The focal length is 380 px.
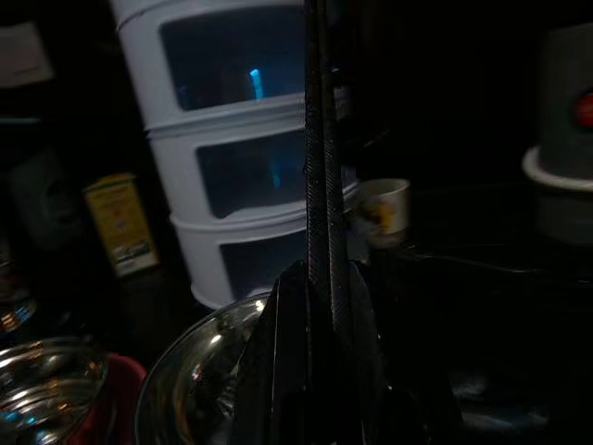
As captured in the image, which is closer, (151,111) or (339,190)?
(339,190)

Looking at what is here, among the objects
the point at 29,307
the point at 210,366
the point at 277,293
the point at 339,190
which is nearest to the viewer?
the point at 277,293

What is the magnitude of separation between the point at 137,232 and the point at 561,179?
58.4cm

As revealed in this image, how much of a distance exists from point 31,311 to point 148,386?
1.102ft

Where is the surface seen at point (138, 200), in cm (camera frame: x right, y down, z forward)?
(-24.8, -1.8, 59.5)

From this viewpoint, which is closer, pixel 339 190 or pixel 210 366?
pixel 339 190

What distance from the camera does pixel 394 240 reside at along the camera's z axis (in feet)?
1.768

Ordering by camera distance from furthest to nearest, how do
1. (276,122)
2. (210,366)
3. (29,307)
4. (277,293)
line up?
(29,307)
(276,122)
(210,366)
(277,293)

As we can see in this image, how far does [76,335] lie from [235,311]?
281 mm

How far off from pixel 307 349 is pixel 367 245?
0.473m

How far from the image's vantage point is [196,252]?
416mm

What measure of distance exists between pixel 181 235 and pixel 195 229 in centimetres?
2.8

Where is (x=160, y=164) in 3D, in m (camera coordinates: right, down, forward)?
(-0.146, -0.051, 0.407)

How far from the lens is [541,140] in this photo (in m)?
0.437

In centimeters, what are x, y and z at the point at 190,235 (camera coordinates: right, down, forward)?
(-11.5, 2.6, 41.3)

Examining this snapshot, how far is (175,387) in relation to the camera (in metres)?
0.259

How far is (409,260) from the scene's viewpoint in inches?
19.40

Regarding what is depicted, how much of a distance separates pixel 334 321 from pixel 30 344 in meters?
0.379

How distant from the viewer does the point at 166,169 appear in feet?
1.326

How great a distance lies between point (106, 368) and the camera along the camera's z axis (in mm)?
306

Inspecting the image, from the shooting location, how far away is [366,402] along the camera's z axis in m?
0.069

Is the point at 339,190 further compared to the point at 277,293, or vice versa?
the point at 339,190

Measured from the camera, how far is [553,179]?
1.421 feet
